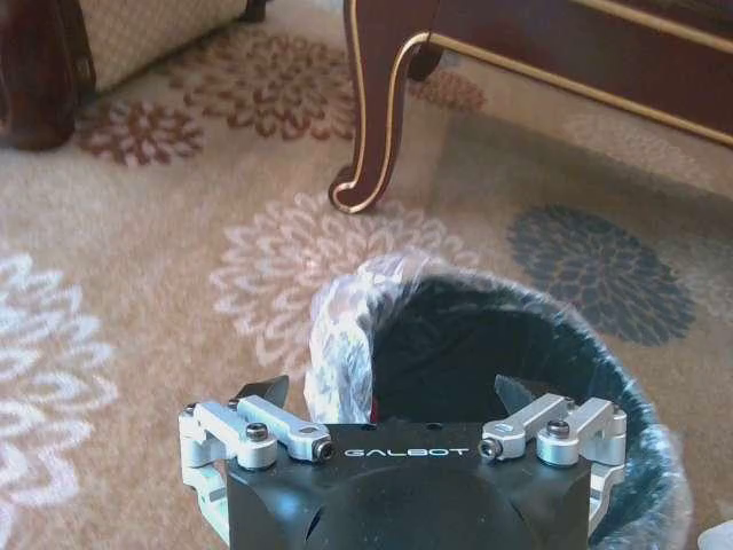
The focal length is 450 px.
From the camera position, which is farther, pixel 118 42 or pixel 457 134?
pixel 457 134

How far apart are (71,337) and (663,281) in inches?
40.24

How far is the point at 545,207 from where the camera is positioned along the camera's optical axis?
3.270ft

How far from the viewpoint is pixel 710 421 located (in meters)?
0.677

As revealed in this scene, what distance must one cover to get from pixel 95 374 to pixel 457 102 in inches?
45.28

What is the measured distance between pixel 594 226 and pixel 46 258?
1.015 meters

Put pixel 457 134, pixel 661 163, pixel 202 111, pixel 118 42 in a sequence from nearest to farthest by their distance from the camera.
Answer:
pixel 118 42 < pixel 202 111 < pixel 457 134 < pixel 661 163

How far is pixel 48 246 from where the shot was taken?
2.021 feet

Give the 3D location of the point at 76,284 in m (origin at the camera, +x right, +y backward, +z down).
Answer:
(-0.380, -0.585, 0.005)

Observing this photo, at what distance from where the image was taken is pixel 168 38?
0.965 m

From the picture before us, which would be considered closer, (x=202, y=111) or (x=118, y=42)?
(x=118, y=42)

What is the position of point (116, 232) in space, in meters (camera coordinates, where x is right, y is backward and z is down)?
(-0.371, -0.663, -0.073)

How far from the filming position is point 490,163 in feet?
3.557

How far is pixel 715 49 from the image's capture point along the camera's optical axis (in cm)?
53.0

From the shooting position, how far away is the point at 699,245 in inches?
40.99

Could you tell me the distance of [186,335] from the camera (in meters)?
0.572

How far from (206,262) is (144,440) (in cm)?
27.1

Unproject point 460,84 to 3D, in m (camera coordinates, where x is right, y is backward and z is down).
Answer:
(0.291, -1.401, -0.614)

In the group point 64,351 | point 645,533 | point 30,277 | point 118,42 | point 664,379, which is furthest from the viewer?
point 118,42

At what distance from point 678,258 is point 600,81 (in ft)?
1.921

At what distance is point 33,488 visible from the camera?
1.383 ft

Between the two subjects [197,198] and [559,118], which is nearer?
[197,198]

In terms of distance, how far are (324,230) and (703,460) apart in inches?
25.76
